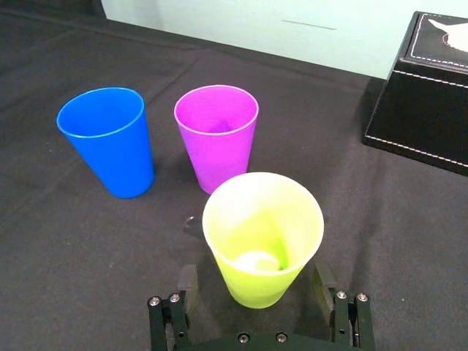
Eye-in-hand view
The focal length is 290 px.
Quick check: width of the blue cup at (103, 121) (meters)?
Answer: Roughly 0.059 m.
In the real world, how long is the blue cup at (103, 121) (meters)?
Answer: close to 0.091 m
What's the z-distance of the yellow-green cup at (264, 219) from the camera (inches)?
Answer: The camera is 7.7 in from the yellow-green cup at (264, 219).
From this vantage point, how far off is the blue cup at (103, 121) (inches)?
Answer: About 9.8 in from the camera.
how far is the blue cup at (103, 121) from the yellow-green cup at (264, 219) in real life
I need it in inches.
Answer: They're about 6.5 in apart.
